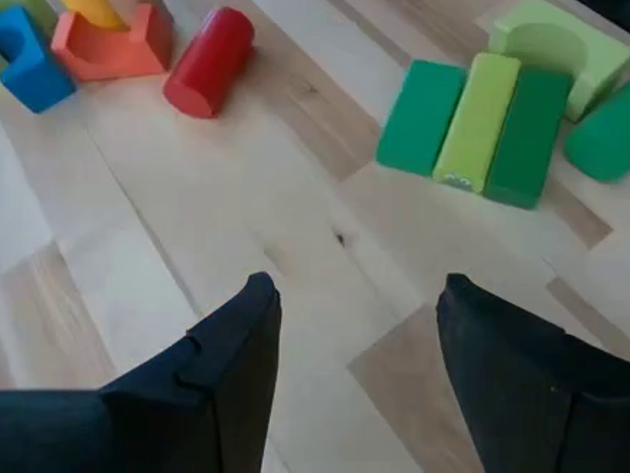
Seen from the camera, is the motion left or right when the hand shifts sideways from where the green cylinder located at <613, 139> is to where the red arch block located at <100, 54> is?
left
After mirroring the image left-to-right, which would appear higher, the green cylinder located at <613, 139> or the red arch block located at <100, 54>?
the red arch block
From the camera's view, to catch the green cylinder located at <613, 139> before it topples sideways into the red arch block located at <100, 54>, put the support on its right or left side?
left
